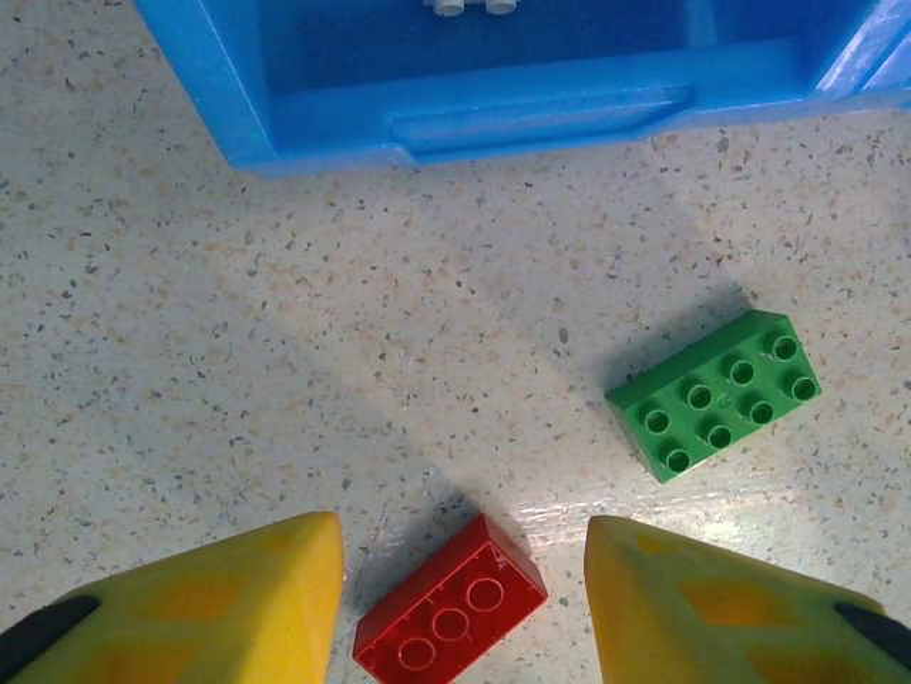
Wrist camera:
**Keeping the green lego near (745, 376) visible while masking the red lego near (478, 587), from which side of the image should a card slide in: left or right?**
left

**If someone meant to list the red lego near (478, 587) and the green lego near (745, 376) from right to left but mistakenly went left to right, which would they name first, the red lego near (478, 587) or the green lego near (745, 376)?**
the red lego

